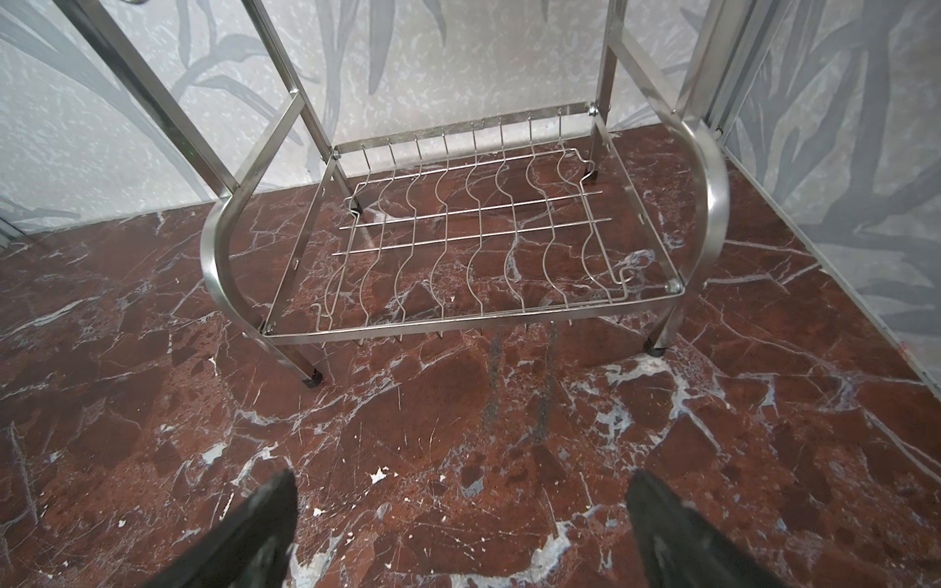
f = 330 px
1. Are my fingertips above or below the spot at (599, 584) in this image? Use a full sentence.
In the image, the fingertips are above the spot at (599, 584).
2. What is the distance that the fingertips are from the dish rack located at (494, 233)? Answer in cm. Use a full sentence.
Distance from the claw tips to the dish rack located at (494, 233) is estimated at 32.0 cm.
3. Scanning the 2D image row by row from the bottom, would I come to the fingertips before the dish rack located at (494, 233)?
Yes.
